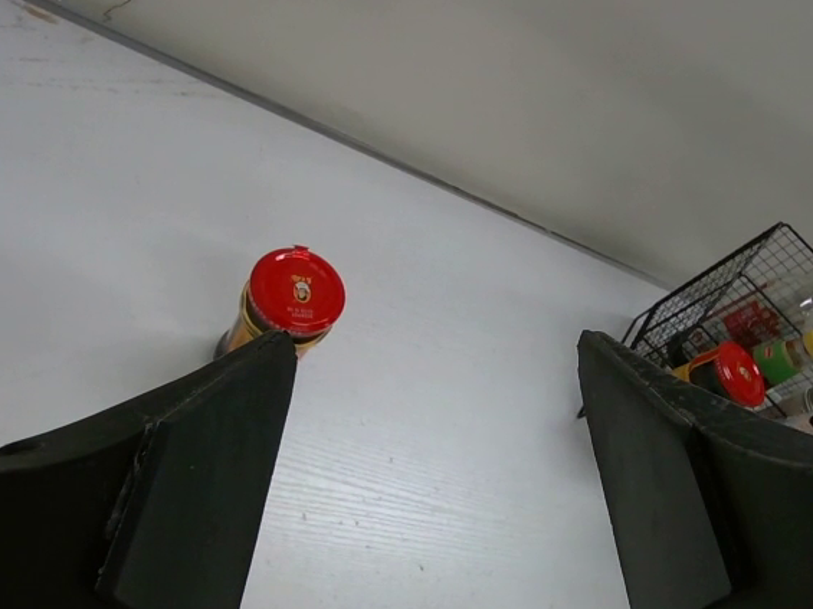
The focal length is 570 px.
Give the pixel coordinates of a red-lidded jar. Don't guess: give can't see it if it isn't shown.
(292,300)
